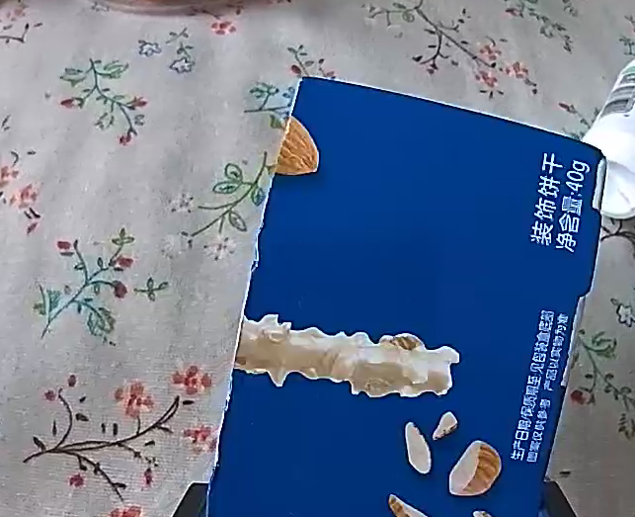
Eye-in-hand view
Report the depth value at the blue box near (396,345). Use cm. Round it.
Approx. 9 cm

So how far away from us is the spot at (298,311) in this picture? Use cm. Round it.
Approx. 9 cm

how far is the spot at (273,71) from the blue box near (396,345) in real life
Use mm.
Approx. 178 mm

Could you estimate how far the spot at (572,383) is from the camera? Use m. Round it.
Approx. 0.19 m

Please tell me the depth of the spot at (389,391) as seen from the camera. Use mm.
Approx. 93 mm

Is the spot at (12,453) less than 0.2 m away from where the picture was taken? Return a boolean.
True

